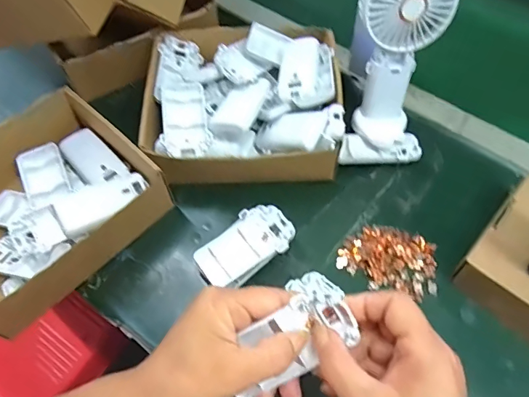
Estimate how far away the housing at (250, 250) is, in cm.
43.8
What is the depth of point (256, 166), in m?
0.463
